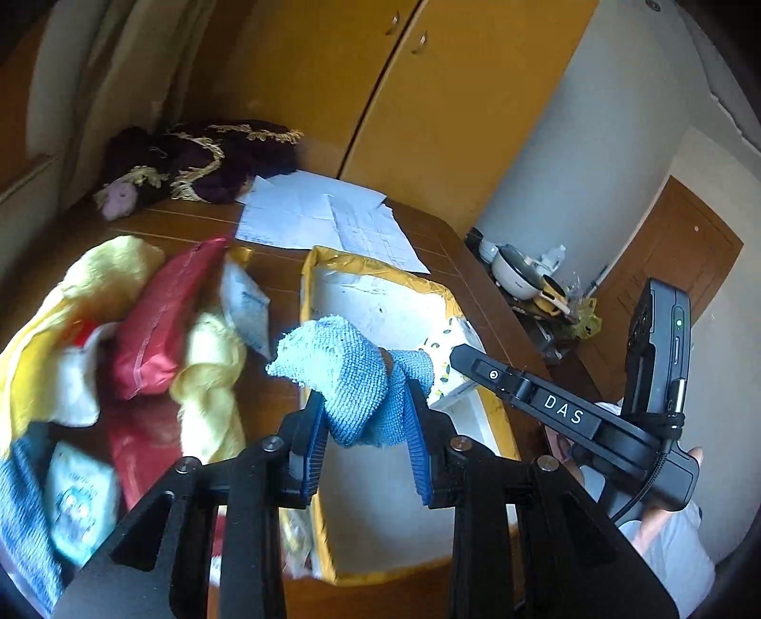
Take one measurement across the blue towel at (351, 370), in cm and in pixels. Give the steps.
True size ≈ 3.8 cm
Edges: (328, 425), (366, 337)
Size in pixels = √((366 - 328)² + (425 - 337)²) = 96 px
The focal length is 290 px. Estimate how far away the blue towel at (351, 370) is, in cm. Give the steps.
Distance = focal length × true size / size in pixels = 290 × 3.8 / 96 = 11.5 cm
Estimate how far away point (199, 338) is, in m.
0.158
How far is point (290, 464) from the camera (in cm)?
7.1
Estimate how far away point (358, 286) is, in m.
0.339
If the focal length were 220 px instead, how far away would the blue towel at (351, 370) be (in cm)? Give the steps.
Distance = focal length × true size / size in pixels = 220 × 3.8 / 96 = 8.7 cm
